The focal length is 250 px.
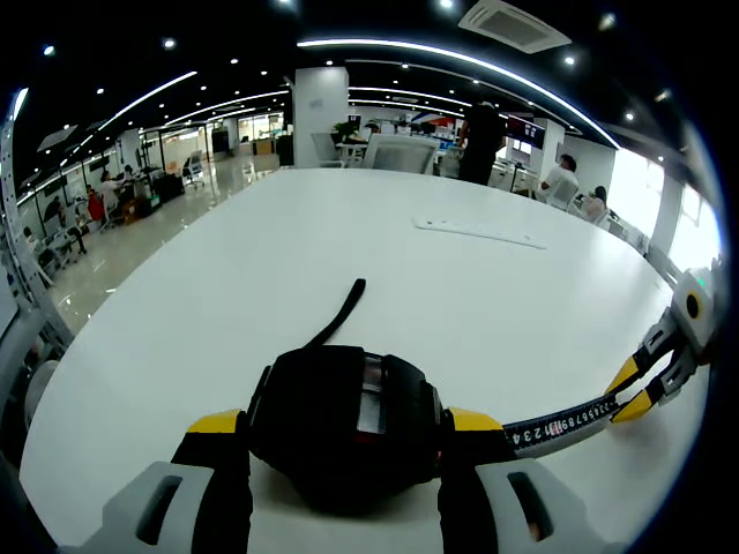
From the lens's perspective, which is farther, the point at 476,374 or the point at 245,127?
the point at 245,127

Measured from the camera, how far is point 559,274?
314 mm

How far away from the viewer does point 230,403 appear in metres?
0.143

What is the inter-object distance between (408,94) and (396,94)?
11.37 inches

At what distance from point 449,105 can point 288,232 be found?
661.4 centimetres

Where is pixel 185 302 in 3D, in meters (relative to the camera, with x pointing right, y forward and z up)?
(-0.188, 0.221, -0.012)

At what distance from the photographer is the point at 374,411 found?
7.2 cm

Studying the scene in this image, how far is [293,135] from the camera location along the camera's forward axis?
169.06 inches

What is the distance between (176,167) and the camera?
3.905m

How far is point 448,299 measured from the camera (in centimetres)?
24.6

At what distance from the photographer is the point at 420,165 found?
1.091 meters

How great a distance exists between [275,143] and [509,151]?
4886mm

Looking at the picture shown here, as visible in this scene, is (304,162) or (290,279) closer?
(290,279)

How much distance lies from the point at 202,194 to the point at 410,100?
522.7cm

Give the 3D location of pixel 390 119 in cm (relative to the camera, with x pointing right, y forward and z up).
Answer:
(82.9, 485.2, 421.9)

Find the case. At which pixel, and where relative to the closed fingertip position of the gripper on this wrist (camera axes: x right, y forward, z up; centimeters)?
(343, 421), offset (-0.8, -4.8, 1.9)

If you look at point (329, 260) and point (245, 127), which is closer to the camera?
point (329, 260)

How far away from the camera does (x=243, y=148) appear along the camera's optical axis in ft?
15.740
